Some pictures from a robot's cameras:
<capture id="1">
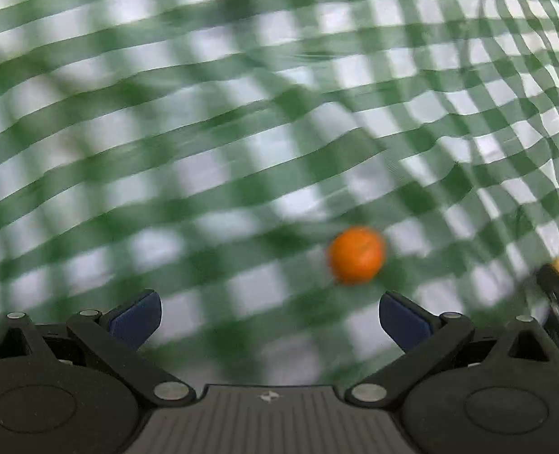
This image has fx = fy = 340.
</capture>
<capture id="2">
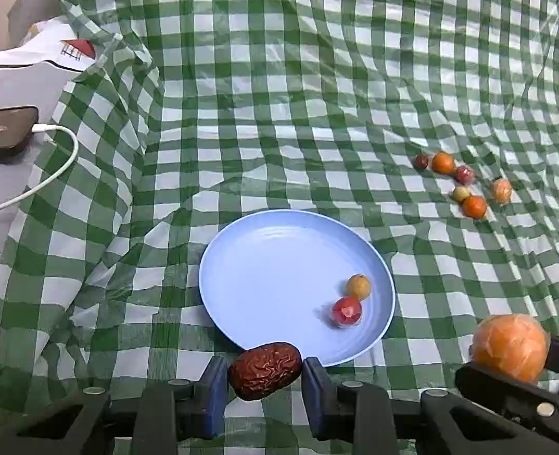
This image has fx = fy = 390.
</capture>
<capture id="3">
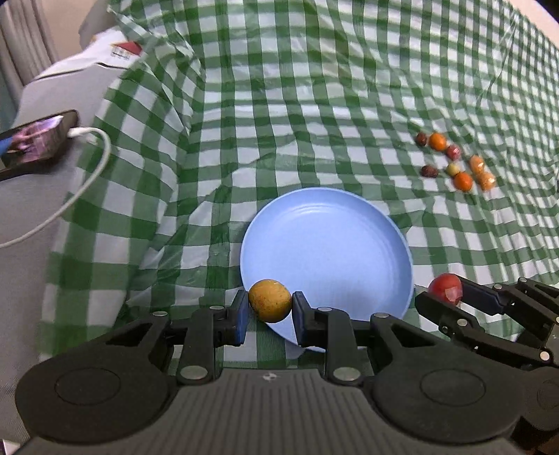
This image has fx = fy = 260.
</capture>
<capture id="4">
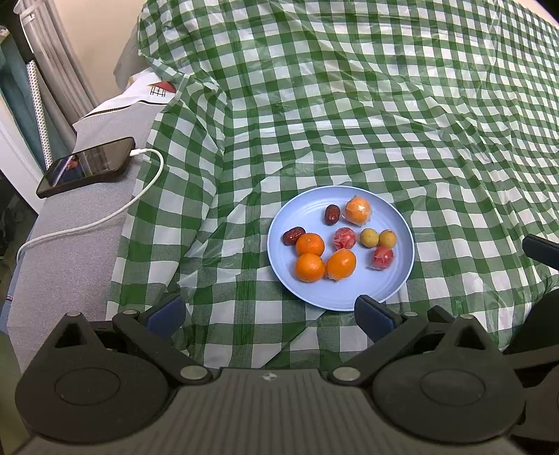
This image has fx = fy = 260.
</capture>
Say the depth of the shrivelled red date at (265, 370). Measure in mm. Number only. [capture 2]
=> 131
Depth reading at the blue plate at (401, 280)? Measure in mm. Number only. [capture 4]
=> 285
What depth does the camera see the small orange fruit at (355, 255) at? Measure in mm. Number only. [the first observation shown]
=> 215
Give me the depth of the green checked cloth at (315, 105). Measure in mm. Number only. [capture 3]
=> 452
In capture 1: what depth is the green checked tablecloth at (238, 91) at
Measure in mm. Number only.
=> 264
